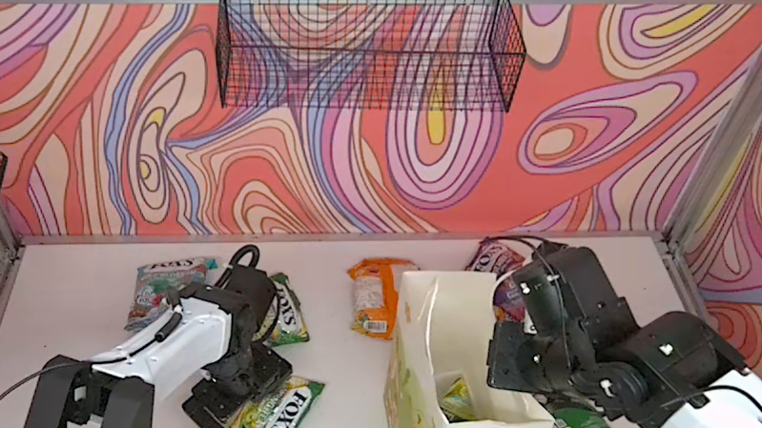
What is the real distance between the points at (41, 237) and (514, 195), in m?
0.851
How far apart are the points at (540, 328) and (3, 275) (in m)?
0.993
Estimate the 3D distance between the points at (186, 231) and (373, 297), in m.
0.386
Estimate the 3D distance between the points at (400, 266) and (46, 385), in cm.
70.3
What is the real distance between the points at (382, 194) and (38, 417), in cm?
80.1
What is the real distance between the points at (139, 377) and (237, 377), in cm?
26.4
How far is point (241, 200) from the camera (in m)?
1.219
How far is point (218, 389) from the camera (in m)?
0.867
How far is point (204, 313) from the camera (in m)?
0.705
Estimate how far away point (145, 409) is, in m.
0.554
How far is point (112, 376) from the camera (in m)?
0.570
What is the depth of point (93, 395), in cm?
58.2
